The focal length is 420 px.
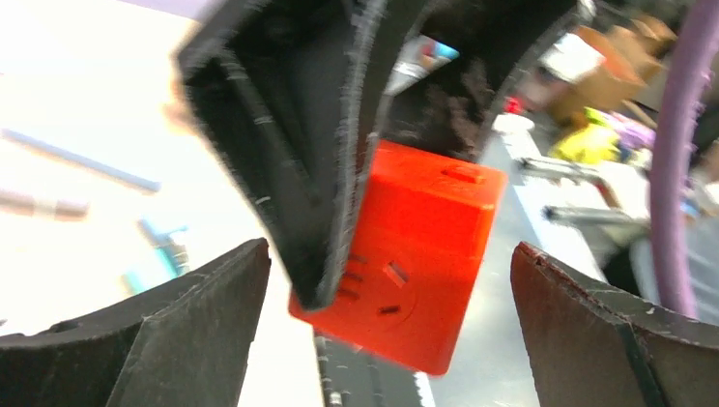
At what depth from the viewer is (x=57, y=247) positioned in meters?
0.431

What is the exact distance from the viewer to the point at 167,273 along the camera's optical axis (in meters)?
0.438

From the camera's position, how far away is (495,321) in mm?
614

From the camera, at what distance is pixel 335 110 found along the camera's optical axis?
104mm

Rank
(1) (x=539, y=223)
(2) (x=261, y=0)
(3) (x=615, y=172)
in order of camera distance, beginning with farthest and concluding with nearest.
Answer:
1. (3) (x=615, y=172)
2. (1) (x=539, y=223)
3. (2) (x=261, y=0)

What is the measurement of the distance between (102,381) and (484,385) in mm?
561

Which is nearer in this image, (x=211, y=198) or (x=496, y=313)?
(x=211, y=198)

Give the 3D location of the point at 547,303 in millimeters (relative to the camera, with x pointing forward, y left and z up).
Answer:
(110, -51, -27)

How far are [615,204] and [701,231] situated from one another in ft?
0.669

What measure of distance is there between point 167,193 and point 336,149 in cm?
46.3

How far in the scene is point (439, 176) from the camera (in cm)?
12.7

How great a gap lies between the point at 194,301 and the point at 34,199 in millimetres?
431

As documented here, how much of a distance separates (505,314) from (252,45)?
24.31 inches

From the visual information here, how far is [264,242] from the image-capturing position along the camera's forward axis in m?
0.151

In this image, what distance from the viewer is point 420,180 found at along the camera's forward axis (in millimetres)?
121

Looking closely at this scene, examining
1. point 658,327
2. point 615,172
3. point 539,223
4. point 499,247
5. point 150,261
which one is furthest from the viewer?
point 615,172

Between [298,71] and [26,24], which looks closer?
[298,71]

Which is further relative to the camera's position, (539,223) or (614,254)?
(614,254)

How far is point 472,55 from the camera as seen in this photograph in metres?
0.162

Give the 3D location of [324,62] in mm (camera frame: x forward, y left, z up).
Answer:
(105, 9, 35)

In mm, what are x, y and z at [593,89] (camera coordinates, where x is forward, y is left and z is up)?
(2800, -1640, 799)

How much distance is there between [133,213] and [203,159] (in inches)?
4.50

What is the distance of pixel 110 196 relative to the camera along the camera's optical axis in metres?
0.481
